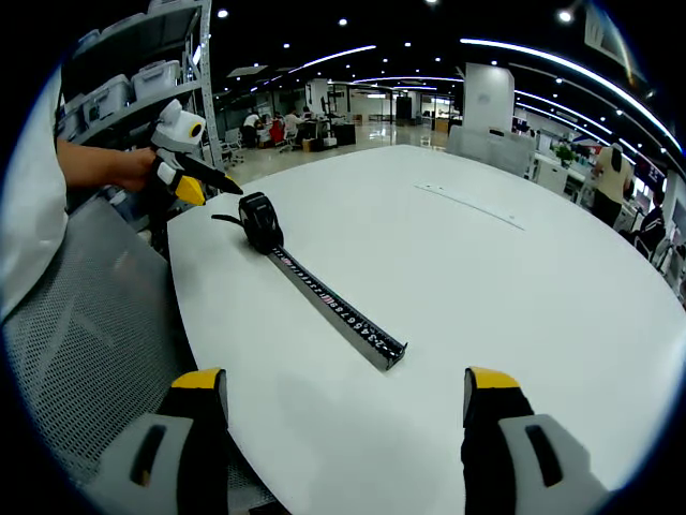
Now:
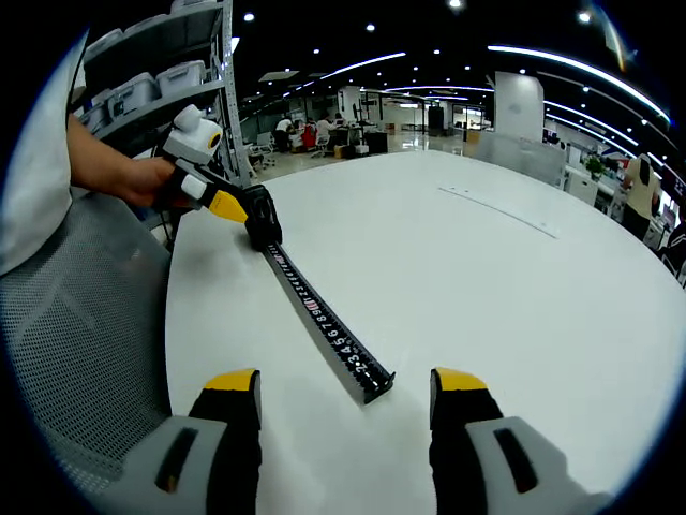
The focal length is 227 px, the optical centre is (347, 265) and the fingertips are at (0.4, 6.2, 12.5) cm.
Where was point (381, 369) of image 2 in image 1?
[396, 342]
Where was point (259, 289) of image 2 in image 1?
[271, 289]
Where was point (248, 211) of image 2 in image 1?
[251, 218]
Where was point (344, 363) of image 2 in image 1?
[366, 341]
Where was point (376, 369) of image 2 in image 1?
[392, 343]
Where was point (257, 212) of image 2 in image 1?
[262, 220]
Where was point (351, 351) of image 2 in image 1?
[369, 332]
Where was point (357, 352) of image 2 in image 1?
[374, 332]
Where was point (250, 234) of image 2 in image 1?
[250, 238]
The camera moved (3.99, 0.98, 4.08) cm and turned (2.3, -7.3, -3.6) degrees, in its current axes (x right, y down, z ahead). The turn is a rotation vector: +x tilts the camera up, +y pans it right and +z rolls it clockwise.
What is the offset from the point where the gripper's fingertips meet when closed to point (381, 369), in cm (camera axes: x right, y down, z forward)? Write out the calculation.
In image 1: (396, 342)
Lens distortion: small
With the camera's turn undone = (396, 342) rotated by (-2.3, 7.3, 3.6) degrees = (423, 359)
Shift in x = 423 - 381 = 42 px
Pixels from centre = 423 - 347 = 76 px
Depth = (focal length · move right - pixels from centre · move ahead) / shift = (227 · 3.99 - 76 · 4.08) / 42 = (905.73 - 310.08) / 42 = 595.65 / 42 = 14.2 cm
Right of the camera ≈ 2.3 cm
Down from the camera ≈ 7.0 cm
Offset = (right, down, depth) - fingertips = (2.3, 7.0, 14.2) - (0.4, 6.2, 12.5) = (1.9, 0.8, 1.7) cm
Is that point where the fingertips would close? no
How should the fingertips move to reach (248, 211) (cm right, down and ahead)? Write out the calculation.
In image 1: (251, 218)
Lens distortion: small
With the camera's turn undone = (251, 218) rotated by (-2.3, 7.3, 3.6) degrees = (287, 224)
Shift in x = 287 - 248 = 39 px
Pixels from centre = 287 - 347 = -60 px
Depth = (focal length · move right - pixels from centre · move ahead) / shift = (227 · 3.99 - (-60) · 4.08) / 39 = (905.73 - (-244.8)) / 39 = 1150.53 / 39 = 29.5 cm
Right of the camera ≈ -14.2 cm
Down from the camera ≈ -7.7 cm
Offset = (right, down, depth) - fingertips = (-14.2, -7.7, 29.5) - (0.4, 6.2, 12.5) = (-14.6, -13.9, 17.0) cm
Is that point where the fingertips would close? no
